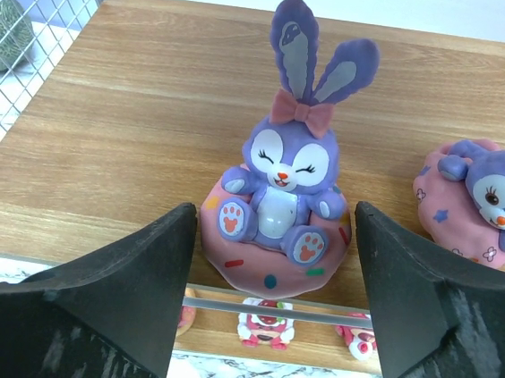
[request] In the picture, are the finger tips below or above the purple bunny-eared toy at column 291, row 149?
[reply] below
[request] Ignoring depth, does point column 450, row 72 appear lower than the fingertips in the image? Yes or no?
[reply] no
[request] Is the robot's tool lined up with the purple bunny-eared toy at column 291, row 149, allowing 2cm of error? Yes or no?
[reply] no
